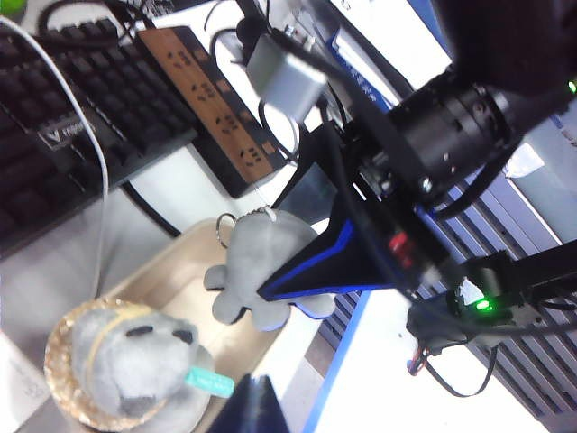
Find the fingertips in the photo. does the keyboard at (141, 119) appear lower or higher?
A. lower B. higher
B
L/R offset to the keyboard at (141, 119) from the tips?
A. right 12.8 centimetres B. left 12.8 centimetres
B
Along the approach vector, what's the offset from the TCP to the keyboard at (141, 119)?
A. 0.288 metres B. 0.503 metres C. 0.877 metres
A
